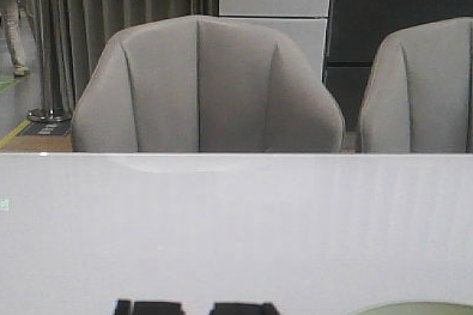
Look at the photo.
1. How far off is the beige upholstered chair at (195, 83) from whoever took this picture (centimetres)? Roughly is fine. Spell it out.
one hundred fifteen centimetres
